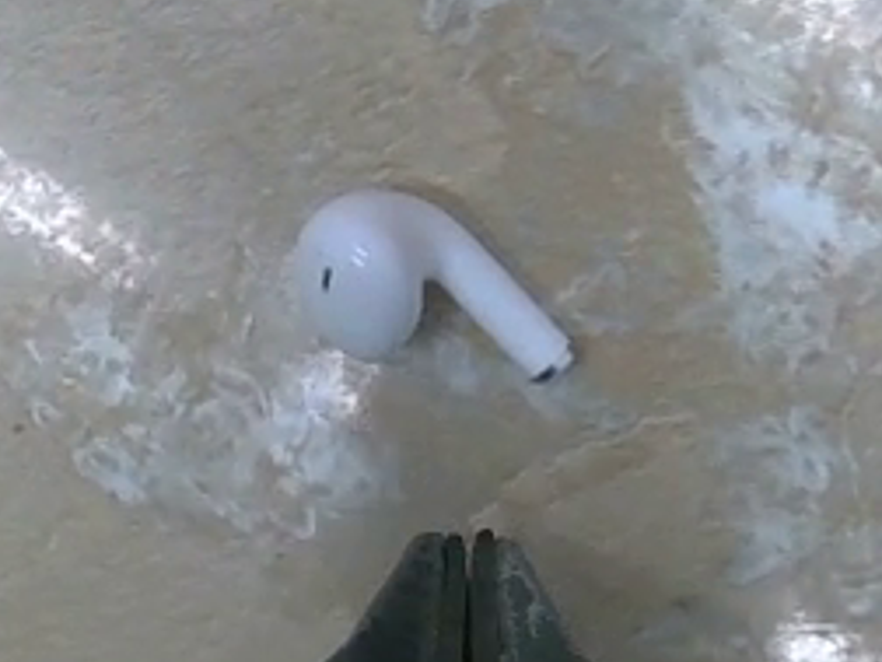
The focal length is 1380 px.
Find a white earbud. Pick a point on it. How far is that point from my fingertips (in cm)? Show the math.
Where the fingertips would meet: pixel (469, 565), depth ≈ 14.9 cm
White earbud: pixel (365, 257), depth ≈ 14.8 cm
Forward = object depth − fingertip depth = 14.8 − 14.9 = -0.1 cm
Right of the fingertips ≈ -1.1 cm
Down from the fingertips ≈ -3.3 cm
Distance = √(forward² + right² + down²) = √((-0.1)² + (-1.1)² + (-3.3)²) = 3.5 cm
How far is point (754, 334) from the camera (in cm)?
15.4
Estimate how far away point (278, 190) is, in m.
0.154
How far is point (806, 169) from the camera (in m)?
0.149
